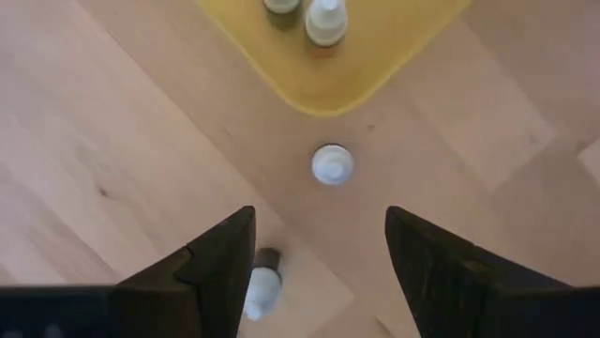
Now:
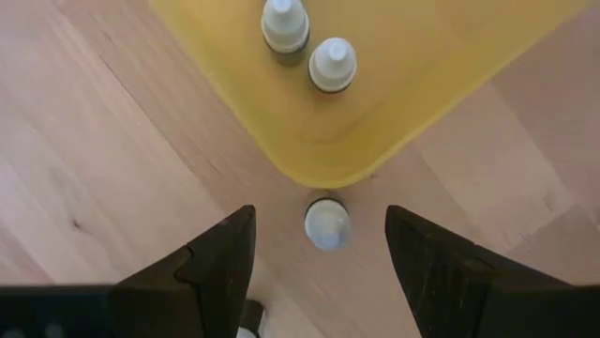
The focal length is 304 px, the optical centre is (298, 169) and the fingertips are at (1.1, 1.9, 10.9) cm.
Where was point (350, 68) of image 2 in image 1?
[342, 17]
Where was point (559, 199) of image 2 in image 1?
[541, 134]
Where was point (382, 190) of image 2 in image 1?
[379, 137]
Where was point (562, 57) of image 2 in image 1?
out of view
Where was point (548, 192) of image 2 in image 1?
[532, 130]
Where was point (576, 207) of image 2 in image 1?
[558, 140]
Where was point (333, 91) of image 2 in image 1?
[329, 45]
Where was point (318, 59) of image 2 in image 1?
[313, 12]
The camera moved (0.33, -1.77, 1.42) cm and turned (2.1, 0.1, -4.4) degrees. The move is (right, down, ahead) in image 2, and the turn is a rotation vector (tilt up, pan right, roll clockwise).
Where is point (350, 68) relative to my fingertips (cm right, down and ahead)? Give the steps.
Match in image 1: (342, 17)
Lens distortion: small
Without the rotation = (342, 17) rotated by (-2.1, -0.1, 4.4) degrees = (352, 34)
Parallax in y = 34 - 68 = -34 px
Pixels from centre = 34 - 169 = -135 px
Depth = (focal length * move down - pixels from centre * move ahead) / parallax = (304 * (-1.77) - (-135) * 1.42) / (-34) = (-538.08 - (-191.7)) / (-34) = -346.38 / (-34) = 10.2 cm
Right of the camera = (x - centre x) * depth / focal length = (350 - 298) * 10.2 / 304 = 1.7 cm
Down from the camera = (y - centre y) * depth / focal length = (68 - 169) * 10.2 / 304 = -3.4 cm
Offset = (right, down, depth) - fingertips = (1.7, -3.4, 10.2) - (1.1, 1.9, 10.9) = (0.6, -5.3, -0.7) cm
Between the fingers? no
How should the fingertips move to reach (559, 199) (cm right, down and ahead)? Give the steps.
Match in image 1: (541, 134)
Lens distortion: small
Without the rotation = (541, 134) rotated by (-2.1, -0.1, 4.4) degrees = (541, 164)
Parallax in y = 164 - 199 = -35 px
Pixels from centre = 164 - 169 = -5 px
Depth = (focal length * move down - pixels from centre * move ahead) / parallax = (304 * (-1.77) - (-5) * 1.42) / (-35) = (-538.08 - (-7.1)) / (-35) = -530.98 / (-35) = 15.2 cm
Right of the camera: about 13.2 cm
Down from the camera: about 1.5 cm
Offset = (right, down, depth) - fingertips = (13.2, 1.5, 15.2) - (1.1, 1.9, 10.9) = (12.1, -0.4, 4.3) cm
Between the fingers? no
